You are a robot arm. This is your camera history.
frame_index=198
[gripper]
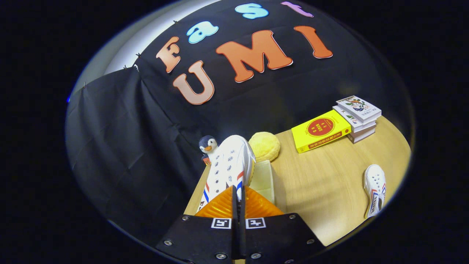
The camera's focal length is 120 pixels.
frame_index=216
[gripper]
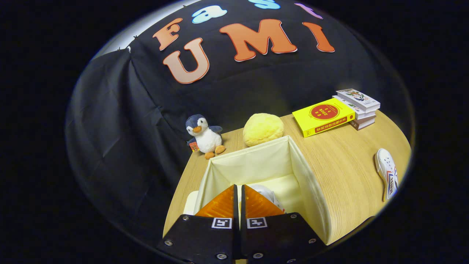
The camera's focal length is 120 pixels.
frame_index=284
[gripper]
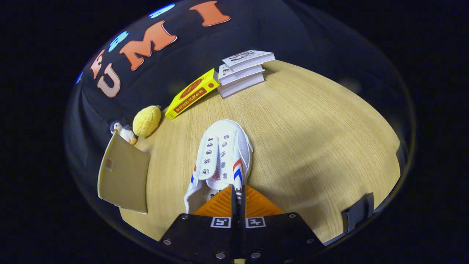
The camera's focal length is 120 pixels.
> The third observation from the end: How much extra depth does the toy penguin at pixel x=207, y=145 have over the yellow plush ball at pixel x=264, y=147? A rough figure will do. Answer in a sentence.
Depth difference is 129 millimeters.
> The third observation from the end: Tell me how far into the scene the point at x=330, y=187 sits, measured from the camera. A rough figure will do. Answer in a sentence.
The point at x=330, y=187 sits about 255 millimeters away.
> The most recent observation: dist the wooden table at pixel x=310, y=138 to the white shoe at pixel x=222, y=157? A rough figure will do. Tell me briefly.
Roughly 145 millimeters.
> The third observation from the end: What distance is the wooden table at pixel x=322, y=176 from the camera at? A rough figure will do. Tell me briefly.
Around 313 millimeters.
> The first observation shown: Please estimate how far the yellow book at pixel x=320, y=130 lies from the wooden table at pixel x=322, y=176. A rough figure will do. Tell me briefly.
Looks like 229 millimeters.
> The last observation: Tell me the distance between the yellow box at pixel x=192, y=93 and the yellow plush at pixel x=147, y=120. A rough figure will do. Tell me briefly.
Somewhere around 257 millimeters.
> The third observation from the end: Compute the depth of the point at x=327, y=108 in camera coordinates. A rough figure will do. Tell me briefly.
Close to 574 millimeters.
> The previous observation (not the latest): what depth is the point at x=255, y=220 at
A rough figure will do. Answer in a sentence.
It's 65 millimeters away.
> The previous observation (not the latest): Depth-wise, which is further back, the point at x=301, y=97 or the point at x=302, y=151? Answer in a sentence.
The point at x=301, y=97 sits farther back.
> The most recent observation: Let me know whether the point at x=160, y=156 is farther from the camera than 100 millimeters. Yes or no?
yes
